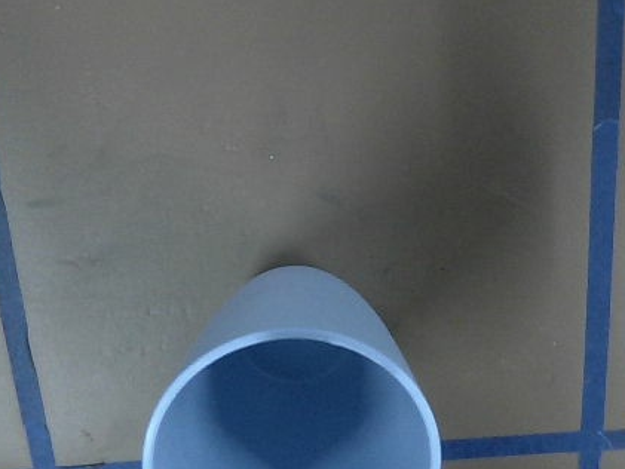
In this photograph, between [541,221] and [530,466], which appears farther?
[530,466]

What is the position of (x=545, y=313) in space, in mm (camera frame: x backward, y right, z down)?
(-278, 95, 32)

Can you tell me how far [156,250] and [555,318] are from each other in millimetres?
162

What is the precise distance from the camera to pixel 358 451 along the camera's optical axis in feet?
0.763

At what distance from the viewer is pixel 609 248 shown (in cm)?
27.2

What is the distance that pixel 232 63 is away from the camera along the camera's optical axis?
0.836 ft

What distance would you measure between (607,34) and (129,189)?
0.609 ft

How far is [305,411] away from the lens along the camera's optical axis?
27.2 cm

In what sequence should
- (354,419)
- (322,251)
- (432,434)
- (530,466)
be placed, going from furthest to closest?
1. (530,466)
2. (322,251)
3. (354,419)
4. (432,434)

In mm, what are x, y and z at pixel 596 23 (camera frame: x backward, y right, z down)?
(-253, 103, -76)

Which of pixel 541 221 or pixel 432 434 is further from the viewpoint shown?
pixel 541 221

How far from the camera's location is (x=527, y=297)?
0.276 meters

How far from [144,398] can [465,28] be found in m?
0.192

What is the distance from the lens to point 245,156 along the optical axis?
26.2cm

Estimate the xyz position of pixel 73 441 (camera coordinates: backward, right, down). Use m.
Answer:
(-0.289, -0.101, 0.088)

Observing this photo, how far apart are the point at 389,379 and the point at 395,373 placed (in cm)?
5.6

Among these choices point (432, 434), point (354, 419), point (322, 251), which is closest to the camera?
point (432, 434)

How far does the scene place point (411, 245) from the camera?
0.271m

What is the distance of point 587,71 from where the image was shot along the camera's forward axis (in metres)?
0.257

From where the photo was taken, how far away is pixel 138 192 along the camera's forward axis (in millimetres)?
265

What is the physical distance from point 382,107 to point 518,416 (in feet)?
0.465

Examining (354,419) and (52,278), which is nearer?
(354,419)

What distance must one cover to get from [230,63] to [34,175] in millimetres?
86
